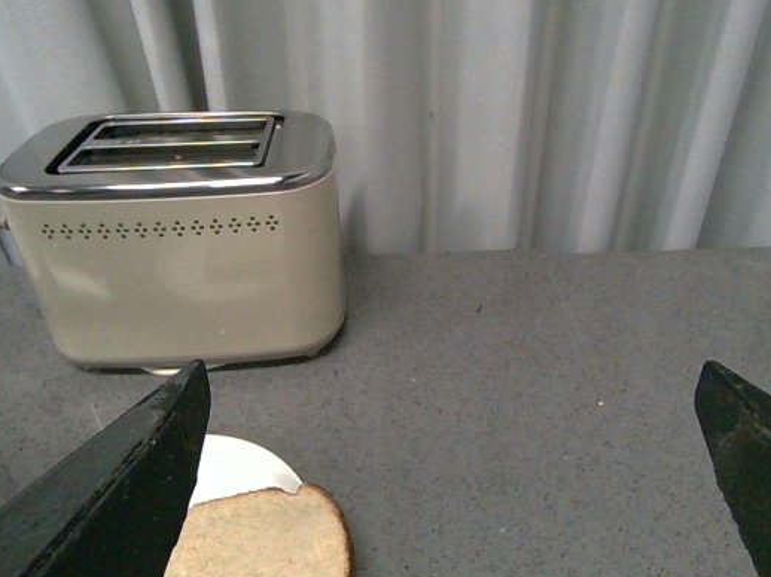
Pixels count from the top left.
The toaster lands on which side, left or right, if the image is flipped side-to-side?
A: right
B: left
A
If a curtain were drawn across the photo starting from the left edge, would the toaster be hidden before the centre is?
A: yes
B: no
A
